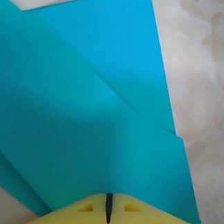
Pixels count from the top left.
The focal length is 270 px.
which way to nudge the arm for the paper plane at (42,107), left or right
left
